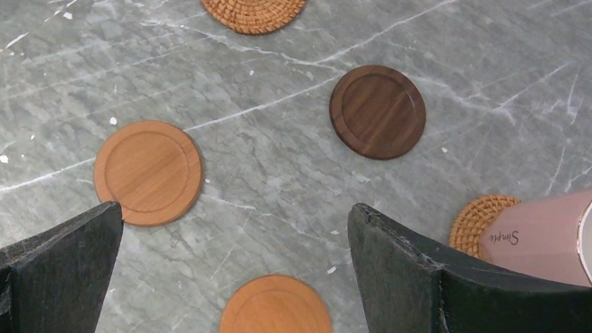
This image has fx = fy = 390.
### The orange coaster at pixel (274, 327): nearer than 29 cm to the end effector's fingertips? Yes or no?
yes

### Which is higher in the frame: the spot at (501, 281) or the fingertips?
the fingertips

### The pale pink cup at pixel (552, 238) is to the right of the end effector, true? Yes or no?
yes

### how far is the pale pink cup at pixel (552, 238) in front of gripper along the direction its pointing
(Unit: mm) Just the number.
40

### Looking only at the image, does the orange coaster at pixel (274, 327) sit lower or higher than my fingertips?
lower

